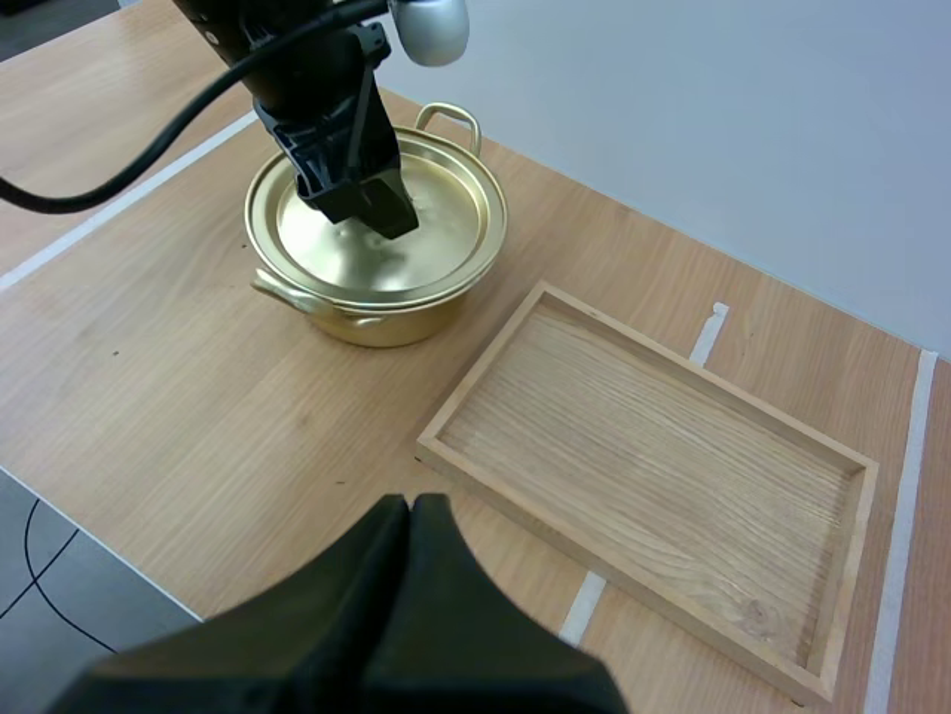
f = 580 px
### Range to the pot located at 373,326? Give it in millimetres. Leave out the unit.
369

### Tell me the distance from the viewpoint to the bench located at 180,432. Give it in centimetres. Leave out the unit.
35.7

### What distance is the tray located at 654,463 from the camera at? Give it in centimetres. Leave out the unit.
37.6

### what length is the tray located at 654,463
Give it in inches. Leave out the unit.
10.2

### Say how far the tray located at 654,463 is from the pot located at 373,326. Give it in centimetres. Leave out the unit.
20.3

